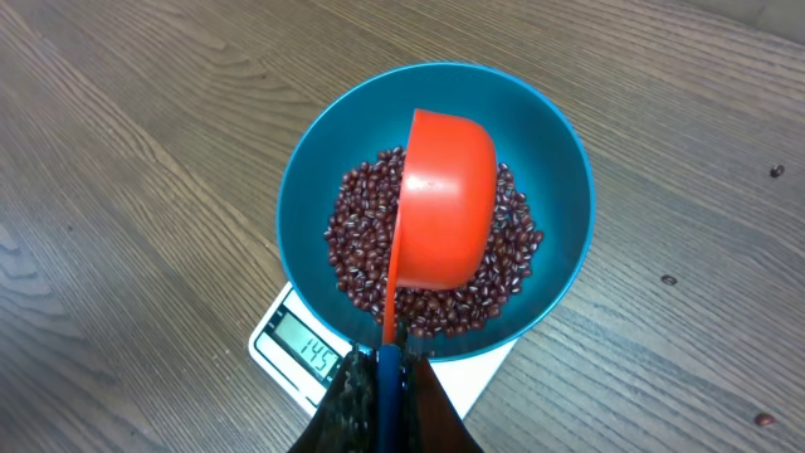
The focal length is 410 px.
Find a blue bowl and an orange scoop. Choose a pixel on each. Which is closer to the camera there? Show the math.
Blue bowl: at (361, 126), depth ≈ 26.7 cm
Orange scoop: at (445, 208), depth ≈ 12.2 cm
Comparison: 12.2 < 26.7
Closer: orange scoop
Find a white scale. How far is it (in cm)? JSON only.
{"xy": [297, 350], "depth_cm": 29.2}
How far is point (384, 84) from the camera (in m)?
0.249
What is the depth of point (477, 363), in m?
0.259
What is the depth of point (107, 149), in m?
0.414
